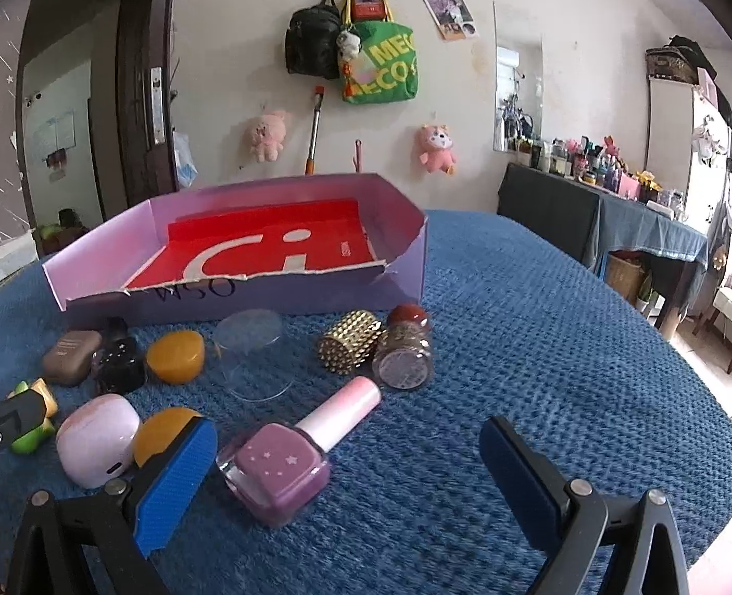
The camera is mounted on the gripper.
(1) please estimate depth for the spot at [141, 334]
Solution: 20.1 cm
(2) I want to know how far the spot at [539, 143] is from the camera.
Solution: 133.4 cm
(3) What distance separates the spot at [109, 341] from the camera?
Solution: 17.4 cm
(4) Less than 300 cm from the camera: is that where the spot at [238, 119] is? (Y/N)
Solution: Y
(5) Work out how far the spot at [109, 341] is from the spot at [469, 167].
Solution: 161.1 cm
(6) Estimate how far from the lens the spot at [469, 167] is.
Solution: 145.2 cm
